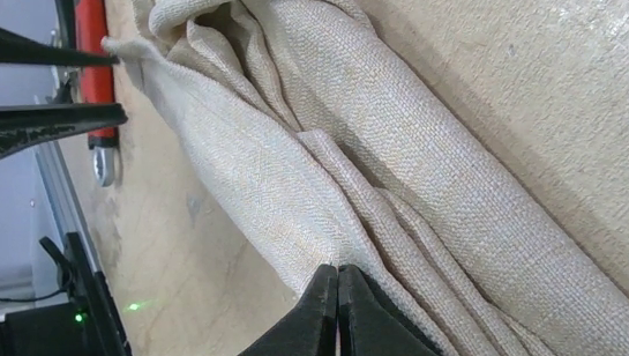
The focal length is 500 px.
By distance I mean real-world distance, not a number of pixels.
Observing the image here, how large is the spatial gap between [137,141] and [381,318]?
0.272 m

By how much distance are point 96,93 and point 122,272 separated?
0.133m

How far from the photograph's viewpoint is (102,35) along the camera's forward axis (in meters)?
0.362

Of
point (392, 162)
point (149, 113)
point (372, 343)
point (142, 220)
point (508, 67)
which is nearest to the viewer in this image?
point (372, 343)

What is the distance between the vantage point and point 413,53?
0.451ft

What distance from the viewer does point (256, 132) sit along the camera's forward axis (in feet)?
0.541

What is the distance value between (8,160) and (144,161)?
1.347 feet

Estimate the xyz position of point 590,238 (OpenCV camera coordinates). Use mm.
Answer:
(57, 12, 99)

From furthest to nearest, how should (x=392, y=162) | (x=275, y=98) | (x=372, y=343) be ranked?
(x=275, y=98), (x=392, y=162), (x=372, y=343)

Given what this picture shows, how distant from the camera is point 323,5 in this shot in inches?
5.88

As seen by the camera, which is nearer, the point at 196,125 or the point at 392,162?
the point at 392,162

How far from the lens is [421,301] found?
121mm

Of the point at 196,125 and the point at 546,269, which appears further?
the point at 196,125

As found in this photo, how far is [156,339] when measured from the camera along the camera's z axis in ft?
1.086

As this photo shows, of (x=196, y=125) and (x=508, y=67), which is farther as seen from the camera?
(x=196, y=125)

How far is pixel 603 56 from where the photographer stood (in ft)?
0.319

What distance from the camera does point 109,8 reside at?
1.175 feet

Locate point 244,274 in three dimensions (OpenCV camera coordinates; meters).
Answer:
(-0.031, 0.043, 0.224)

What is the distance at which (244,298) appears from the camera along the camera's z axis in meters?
0.225

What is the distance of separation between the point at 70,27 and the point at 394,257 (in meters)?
0.398

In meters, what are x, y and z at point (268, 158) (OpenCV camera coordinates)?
(-0.014, -0.006, 0.161)

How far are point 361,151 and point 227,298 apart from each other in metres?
0.126

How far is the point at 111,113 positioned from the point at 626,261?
0.187m
